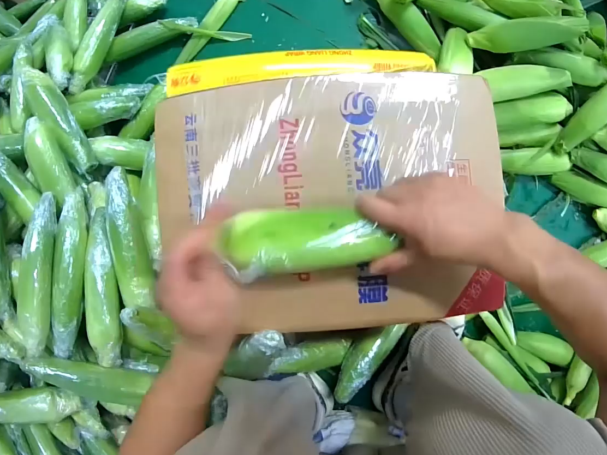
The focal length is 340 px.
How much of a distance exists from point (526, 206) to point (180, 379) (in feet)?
2.093

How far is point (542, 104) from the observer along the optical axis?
0.451 metres

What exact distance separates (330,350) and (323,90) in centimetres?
38.1

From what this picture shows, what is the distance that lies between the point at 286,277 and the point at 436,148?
0.754 feet

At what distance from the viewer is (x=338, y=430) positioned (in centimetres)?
49.9

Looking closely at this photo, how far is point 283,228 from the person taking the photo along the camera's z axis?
31.2 centimetres

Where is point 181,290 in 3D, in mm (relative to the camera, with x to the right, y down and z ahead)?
(-99, 51, 257)

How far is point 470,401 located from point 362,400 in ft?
1.222

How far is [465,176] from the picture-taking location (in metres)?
0.361

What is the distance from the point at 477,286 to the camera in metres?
0.367

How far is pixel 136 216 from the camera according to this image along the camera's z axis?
433 mm

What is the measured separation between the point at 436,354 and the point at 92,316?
1.471 ft

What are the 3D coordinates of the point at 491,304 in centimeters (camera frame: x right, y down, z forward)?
(23.6, 9.5, 36.6)

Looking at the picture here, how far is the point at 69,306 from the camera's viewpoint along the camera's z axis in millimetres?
382

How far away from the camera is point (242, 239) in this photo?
31.0 centimetres

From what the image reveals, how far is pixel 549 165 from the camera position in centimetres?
50.0

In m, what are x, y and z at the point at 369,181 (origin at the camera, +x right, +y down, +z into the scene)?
(0.073, -0.052, 0.370)
